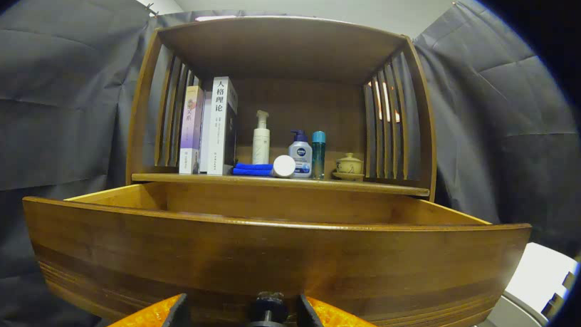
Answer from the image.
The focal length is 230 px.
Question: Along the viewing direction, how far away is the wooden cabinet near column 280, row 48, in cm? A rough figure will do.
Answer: 55 centimeters.

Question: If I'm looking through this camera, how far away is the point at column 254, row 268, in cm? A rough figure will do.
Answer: 12 centimeters.

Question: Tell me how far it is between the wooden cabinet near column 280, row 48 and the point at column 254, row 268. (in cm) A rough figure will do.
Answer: 60 centimeters.

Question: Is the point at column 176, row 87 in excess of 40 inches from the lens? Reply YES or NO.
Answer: NO.

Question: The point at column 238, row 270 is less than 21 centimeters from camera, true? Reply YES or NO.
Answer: YES.

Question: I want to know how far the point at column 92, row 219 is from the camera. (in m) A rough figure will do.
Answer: 0.12 meters.

